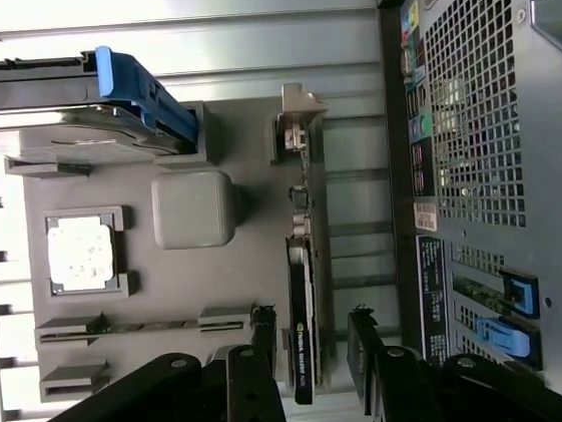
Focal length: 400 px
The spot at pixel [513, 202] vs the spot at pixel [237, 61], which is nearer the lens?
Answer:
spot at pixel [513, 202]
What's the range from the camera to the spot at pixel [128, 317] in centimetres? Digits only.
Answer:
29.2
checking depth order, the spot at pixel [440, 43] or the spot at pixel [281, 102] nearer the camera?
Answer:
spot at pixel [440, 43]
How far does the camera sit from the spot at pixel [149, 167] in centimetres? Digits only.
Answer:
28.7
Tell me the distance from the viewpoint to the spot at pixel [336, 337]. Measure in centimetres. Digits only.
Answer:
29.6
